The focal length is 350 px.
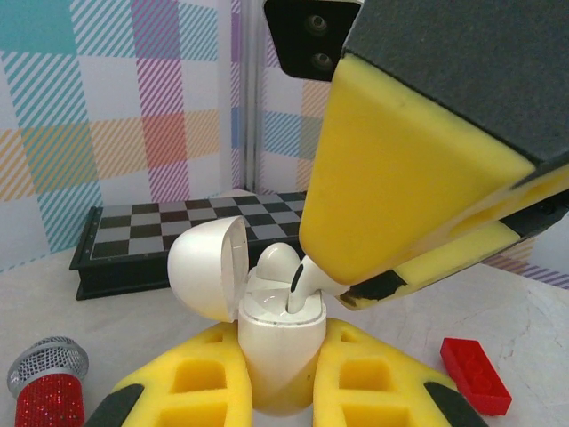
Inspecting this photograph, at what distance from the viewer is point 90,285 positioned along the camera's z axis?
1.279 feet

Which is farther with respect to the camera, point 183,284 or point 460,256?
point 460,256

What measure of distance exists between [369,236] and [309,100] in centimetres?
66.7

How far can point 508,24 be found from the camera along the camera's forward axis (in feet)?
0.167

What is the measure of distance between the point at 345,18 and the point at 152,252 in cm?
35.7

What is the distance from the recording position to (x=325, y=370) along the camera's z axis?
0.064 m

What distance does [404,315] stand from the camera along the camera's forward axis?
39.3 centimetres

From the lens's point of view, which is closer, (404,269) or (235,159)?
(404,269)

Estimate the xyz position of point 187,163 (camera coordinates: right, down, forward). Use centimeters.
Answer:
(-17.7, -9.9, 66.9)

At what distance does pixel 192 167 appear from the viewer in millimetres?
683

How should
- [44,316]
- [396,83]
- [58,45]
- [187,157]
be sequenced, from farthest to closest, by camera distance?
[187,157] → [58,45] → [44,316] → [396,83]

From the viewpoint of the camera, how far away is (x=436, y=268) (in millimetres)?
112

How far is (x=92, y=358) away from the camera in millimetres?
315

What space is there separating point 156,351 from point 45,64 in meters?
0.383

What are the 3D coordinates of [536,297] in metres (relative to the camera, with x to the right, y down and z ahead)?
(0.324, 0.105, 0.436)

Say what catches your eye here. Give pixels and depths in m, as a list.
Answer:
- lid [206, 267]: 0.071 m
- red brick [476, 374]: 0.289 m
- white case [271, 342]: 0.070 m

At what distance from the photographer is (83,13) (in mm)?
457
